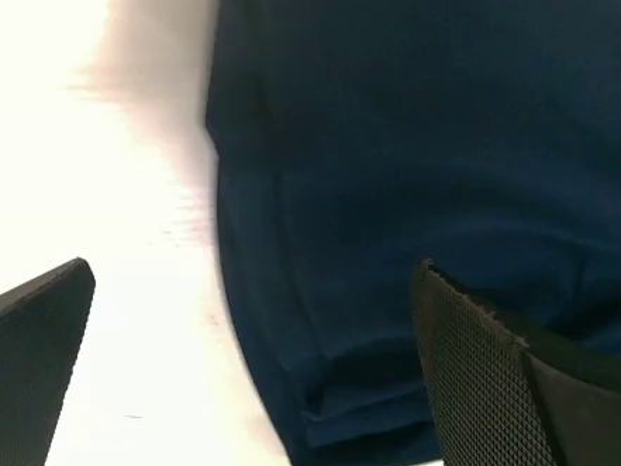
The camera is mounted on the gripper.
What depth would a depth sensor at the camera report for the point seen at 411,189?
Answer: around 208 mm
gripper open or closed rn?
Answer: Open
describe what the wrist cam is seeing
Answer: A dark navy piece of fabric with a stitched hem lies on a bright, whitish surface, with some folds near the bottom. Two dark gripper fingers come in from the lower left and lower right, and the right one has a textured pad.
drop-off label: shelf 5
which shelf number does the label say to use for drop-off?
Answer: The label says shelf 5.
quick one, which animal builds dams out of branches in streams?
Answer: The beaver
